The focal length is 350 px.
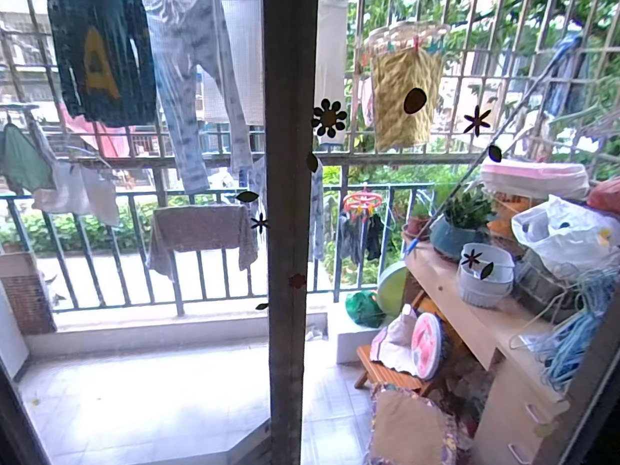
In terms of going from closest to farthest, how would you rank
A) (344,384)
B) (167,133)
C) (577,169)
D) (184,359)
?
1. (577,169)
2. (167,133)
3. (344,384)
4. (184,359)

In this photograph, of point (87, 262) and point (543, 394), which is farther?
point (87, 262)

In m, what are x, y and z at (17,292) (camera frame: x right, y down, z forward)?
(-1.741, 0.355, 2.105)

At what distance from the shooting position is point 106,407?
199.6 cm

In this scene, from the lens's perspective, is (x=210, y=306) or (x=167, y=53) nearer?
(x=167, y=53)

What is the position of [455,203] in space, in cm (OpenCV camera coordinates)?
(67.3, -13.3, 164.1)

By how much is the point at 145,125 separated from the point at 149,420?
1547 mm

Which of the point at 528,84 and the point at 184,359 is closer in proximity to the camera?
the point at 528,84

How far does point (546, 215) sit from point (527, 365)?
0.527 meters

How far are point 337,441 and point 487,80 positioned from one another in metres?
2.213

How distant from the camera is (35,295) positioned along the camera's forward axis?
84.44 inches

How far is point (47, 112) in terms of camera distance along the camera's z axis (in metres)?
1.751

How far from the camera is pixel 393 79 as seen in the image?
149.3 centimetres

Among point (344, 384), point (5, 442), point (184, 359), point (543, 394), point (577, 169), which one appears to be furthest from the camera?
point (184, 359)

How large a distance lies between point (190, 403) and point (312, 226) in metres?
1.200

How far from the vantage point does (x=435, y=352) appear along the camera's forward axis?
1536 millimetres

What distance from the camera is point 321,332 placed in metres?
2.322

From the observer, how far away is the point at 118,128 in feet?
5.863

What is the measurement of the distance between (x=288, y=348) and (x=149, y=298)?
7.076 feet

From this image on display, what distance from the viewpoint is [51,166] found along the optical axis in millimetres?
1710

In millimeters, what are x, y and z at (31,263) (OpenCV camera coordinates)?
(-1654, 185, 2101)

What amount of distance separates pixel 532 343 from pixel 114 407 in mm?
2106

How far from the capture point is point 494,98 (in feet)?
6.910
